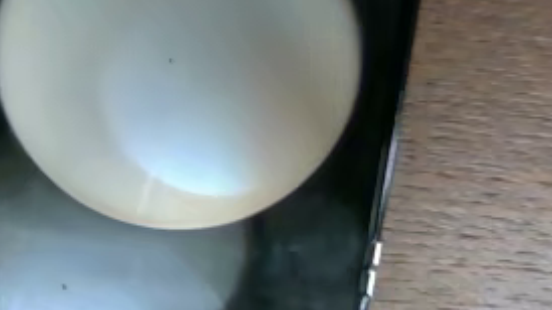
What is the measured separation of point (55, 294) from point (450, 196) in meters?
0.074

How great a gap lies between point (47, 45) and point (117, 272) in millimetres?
44

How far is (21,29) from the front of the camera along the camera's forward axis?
95 mm

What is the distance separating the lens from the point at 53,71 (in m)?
0.098

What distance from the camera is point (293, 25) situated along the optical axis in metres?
0.100

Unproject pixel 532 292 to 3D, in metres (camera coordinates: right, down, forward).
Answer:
(0.048, 0.026, 0.134)

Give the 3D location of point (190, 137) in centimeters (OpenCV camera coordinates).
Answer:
(-1.4, -0.3, 10.6)

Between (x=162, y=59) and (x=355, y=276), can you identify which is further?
(x=355, y=276)

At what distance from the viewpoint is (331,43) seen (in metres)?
0.102

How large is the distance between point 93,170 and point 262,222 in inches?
1.19

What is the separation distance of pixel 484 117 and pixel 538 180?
0.054 feet

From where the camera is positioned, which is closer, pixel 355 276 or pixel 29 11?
pixel 29 11

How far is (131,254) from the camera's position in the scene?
11.5 cm

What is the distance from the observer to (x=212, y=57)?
0.101m

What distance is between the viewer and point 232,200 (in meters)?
0.112

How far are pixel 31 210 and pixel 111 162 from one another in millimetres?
18

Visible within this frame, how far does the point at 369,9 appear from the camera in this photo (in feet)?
0.330

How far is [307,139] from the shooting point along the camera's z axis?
109 mm

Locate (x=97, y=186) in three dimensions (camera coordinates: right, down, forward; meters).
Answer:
(-0.030, 0.005, 0.108)

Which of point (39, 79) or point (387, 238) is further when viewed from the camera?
point (387, 238)

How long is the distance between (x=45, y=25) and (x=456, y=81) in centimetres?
6.7
